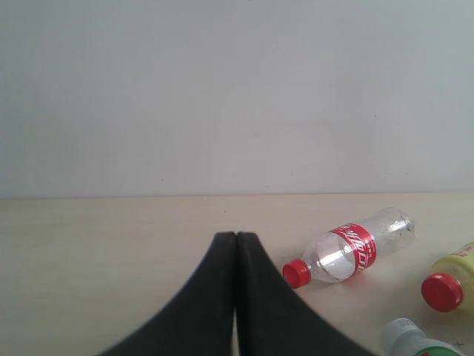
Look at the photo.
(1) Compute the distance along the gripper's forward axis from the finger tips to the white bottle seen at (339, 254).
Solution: Roughly 28.3cm
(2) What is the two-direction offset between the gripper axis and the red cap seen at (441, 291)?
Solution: Right by 23.2cm, down by 21.1cm
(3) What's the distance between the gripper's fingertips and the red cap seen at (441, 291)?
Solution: Roughly 39.4cm
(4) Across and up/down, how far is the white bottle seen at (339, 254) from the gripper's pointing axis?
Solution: Right by 12.7cm, down by 19.4cm
